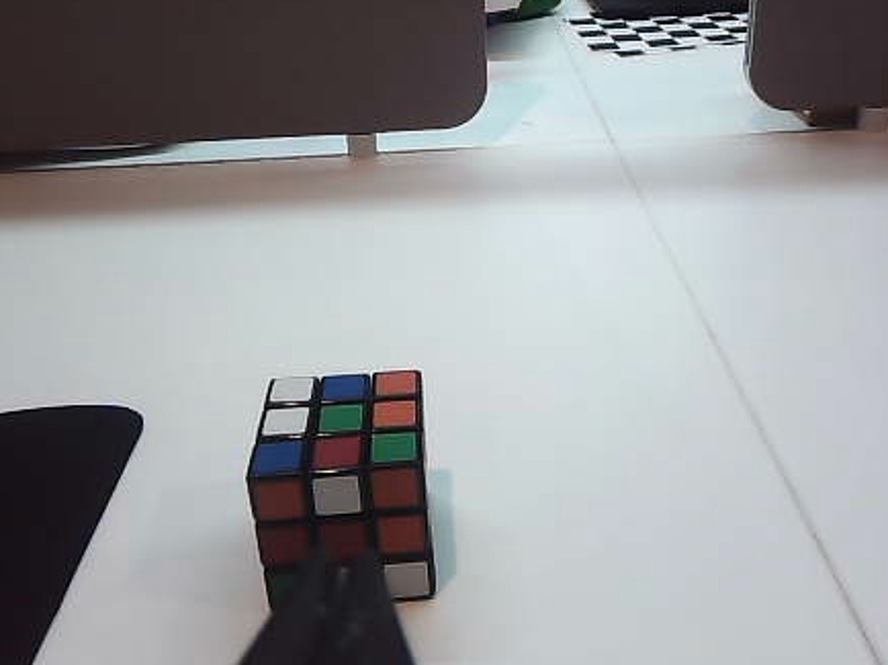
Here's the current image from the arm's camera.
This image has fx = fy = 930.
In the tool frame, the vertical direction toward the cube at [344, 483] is down.
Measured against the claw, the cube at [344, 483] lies left.
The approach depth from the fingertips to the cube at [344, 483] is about 15.1 cm.
